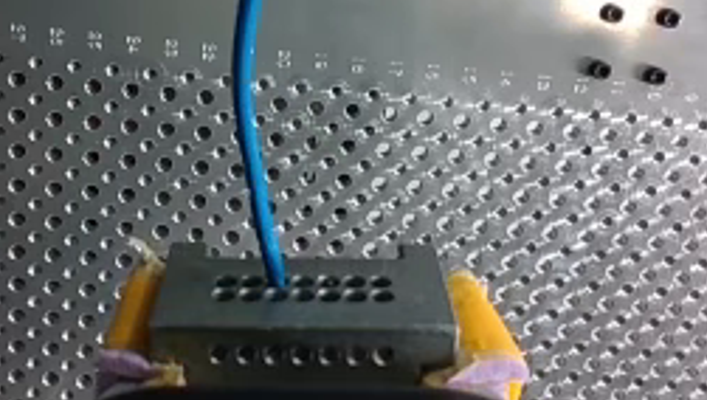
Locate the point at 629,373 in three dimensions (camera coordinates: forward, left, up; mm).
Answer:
(526, -164, -103)

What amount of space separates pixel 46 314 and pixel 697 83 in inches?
15.11

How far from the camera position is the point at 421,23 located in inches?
17.47

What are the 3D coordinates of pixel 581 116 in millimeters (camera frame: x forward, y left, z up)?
(468, -123, 45)

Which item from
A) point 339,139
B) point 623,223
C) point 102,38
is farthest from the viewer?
point 623,223

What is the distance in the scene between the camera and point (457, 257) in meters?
0.492

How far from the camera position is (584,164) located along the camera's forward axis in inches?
18.81

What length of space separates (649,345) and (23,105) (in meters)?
0.383

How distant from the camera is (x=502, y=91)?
460 millimetres

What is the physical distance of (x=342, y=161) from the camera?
1.531 ft

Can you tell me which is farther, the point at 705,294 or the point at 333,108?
the point at 705,294

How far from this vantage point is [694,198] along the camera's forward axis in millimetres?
490

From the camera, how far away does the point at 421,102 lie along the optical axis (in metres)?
0.458

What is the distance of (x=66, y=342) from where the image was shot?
49.2 cm

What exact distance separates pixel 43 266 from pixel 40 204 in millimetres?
37

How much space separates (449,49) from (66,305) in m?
0.262

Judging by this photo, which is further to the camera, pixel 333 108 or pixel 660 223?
pixel 660 223
